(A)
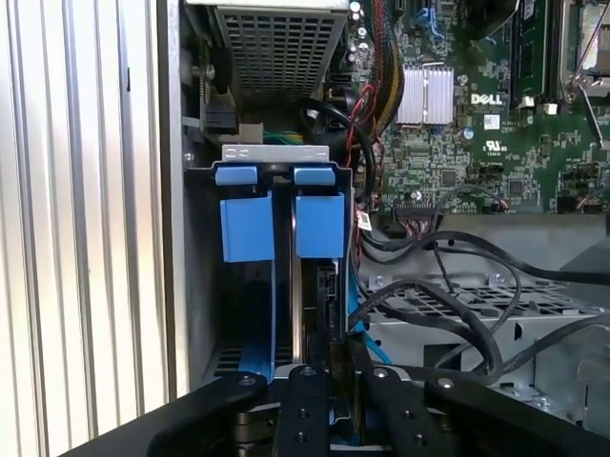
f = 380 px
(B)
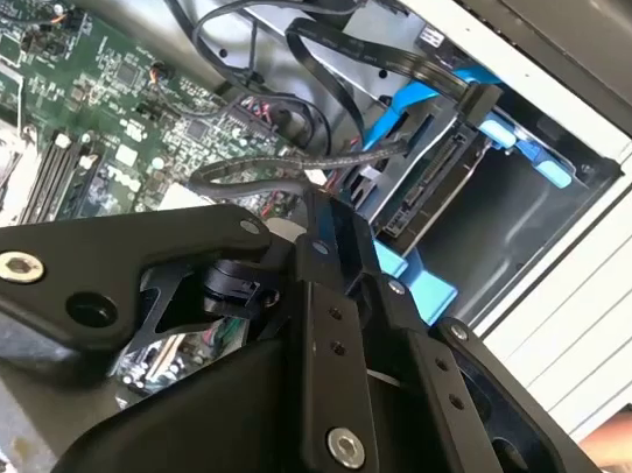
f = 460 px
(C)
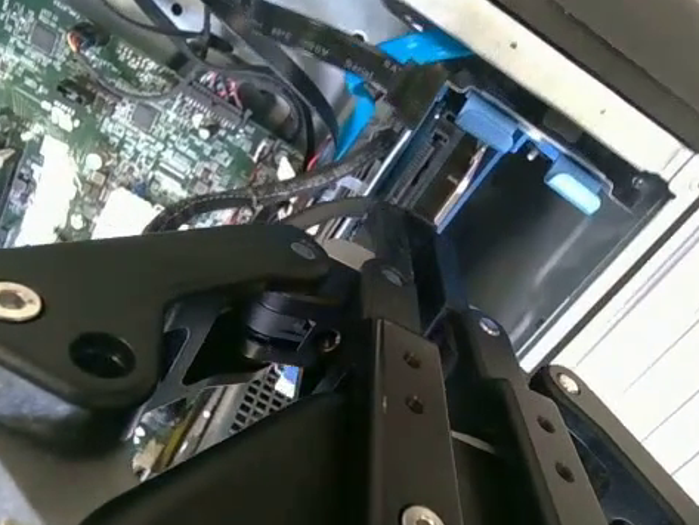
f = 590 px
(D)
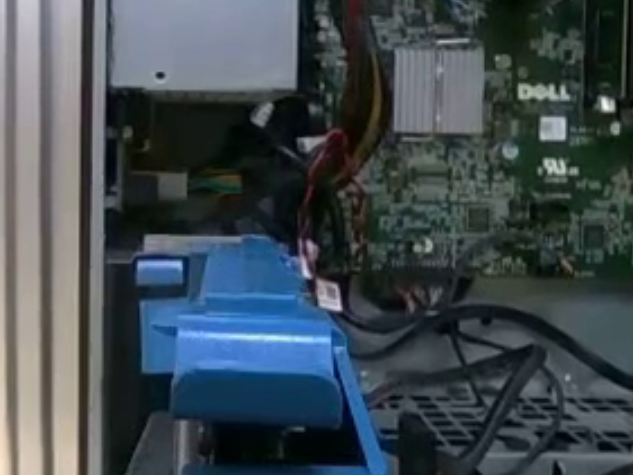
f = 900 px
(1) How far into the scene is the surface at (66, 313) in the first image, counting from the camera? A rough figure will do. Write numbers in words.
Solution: Thirty centimetres.
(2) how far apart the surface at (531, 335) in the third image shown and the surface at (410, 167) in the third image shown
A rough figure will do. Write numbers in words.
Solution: Seven centimetres.
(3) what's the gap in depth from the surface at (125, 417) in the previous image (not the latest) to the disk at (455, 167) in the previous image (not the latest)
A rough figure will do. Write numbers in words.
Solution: Ten centimetres.
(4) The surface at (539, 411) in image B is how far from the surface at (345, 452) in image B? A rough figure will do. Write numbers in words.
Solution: Six centimetres.
